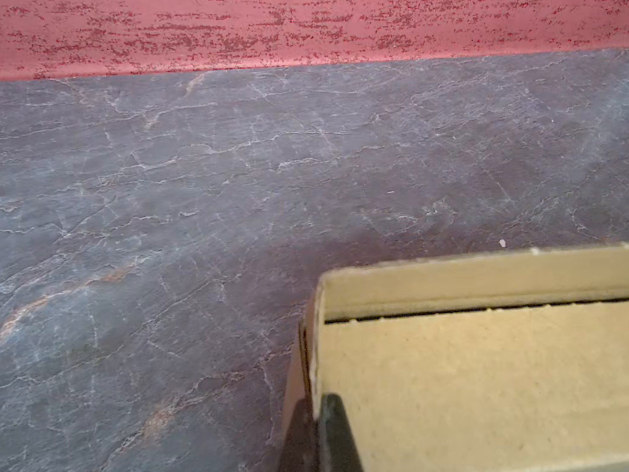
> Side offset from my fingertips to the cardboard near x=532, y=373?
5.9 centimeters right
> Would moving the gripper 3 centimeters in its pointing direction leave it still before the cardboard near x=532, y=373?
no
